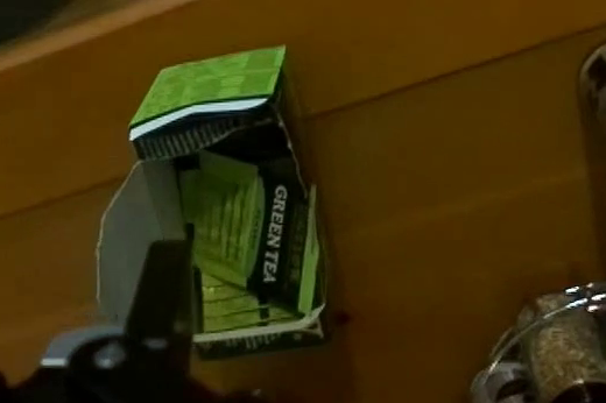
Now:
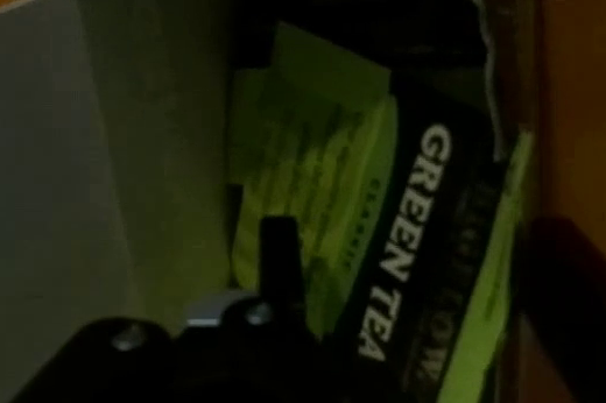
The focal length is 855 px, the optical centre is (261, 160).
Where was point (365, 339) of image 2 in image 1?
[265, 274]
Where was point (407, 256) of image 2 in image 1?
[277, 237]
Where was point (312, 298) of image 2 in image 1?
[240, 262]
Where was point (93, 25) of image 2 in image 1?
[148, 166]
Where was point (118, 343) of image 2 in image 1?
on the gripper
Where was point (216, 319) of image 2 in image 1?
on the gripper
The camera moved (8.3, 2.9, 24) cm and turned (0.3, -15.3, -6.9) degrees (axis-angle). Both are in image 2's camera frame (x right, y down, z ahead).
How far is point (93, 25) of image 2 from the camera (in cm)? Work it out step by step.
In image 1: (148, 166)
Lens distortion: small
Corrected for the turn = (148, 166) rotated by (-0.3, 15.3, 6.9) degrees = (377, 171)
Parallax in x = 377 - 93 = 284 px
Pixels from centre = 377 - 261 = 116 px
Depth = (focal length * move right - pixels from centre * move ahead) / parallax = (855 * 8.3 - 116 * 24) / 284 = (7096.5 - 2784) / 284 = 4312.5 / 284 = 15.2 cm
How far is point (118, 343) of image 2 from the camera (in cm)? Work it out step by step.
In image 1: it moves with the camera, so can't triangulate
Depth by eye: about 11.5 cm
